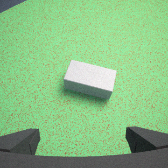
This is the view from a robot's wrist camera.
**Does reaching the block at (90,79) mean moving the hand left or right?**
right

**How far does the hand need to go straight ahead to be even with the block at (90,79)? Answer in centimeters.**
12.4

